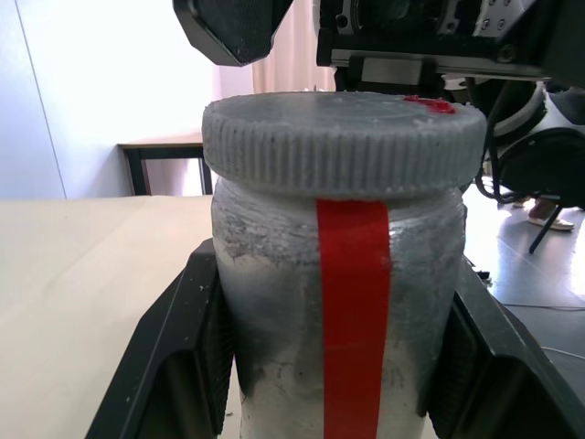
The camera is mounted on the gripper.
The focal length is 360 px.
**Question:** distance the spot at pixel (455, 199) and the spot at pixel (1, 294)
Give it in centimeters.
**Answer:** 47.1 cm.

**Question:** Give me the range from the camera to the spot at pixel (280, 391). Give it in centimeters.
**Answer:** 6.7 cm.

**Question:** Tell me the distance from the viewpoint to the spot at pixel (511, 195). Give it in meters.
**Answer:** 0.306 m.

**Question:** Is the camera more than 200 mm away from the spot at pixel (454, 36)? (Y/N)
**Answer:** N.

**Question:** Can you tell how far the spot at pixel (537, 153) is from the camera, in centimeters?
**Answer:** 27.0 cm.

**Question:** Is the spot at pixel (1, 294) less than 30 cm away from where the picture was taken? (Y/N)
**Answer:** N.

